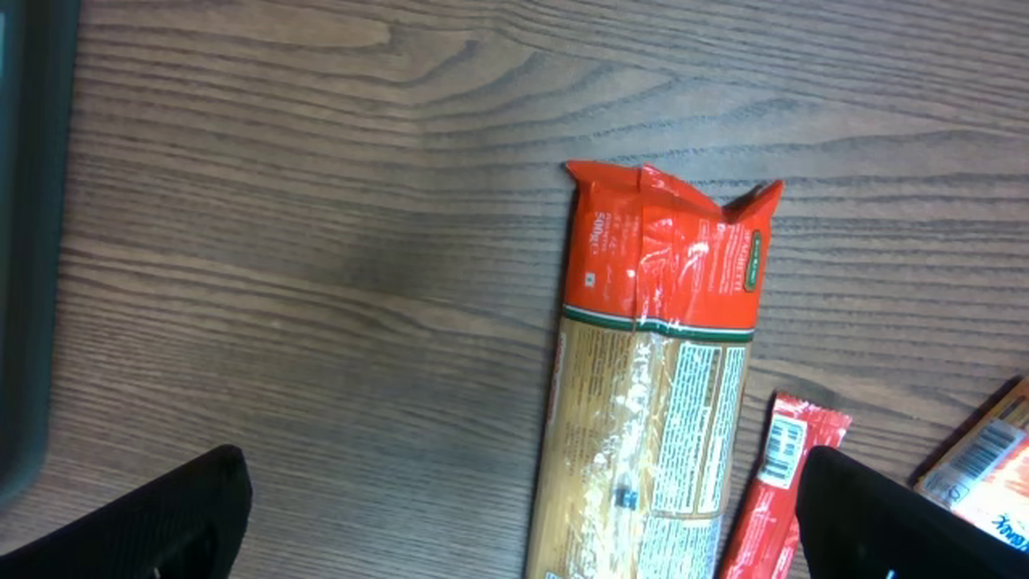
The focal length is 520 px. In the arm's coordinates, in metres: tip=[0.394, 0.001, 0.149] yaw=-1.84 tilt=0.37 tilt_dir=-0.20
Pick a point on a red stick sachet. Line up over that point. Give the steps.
Red stick sachet: at (806, 427)
Going straight down, the gripper lands at: (523, 333)
Error right in the picture ≈ 0.133 m
Error up in the picture ≈ -0.041 m
Picture right, in the arm's axes = (cos(yaw), sin(yaw)) = (cos(-1.84), sin(-1.84)) = (-0.266, -0.964)
Picture up, in the arm's axes = (-sin(yaw), cos(yaw)) = (0.964, -0.266)
Move = error right × picture right + error up × picture up = 0.133 × (-0.266, -0.964) + (-0.041) × (0.964, -0.266) = (-0.075, -0.117) m
New position = tip + move = (0.394, 0.001) + (-0.075, -0.117) = (0.319, -0.116) m
Length of the move = √((-0.075)² + (-0.117)²) = 0.139 m
Already lined up (within 0.02 m)? 0.139 ≥ 0.02, so no
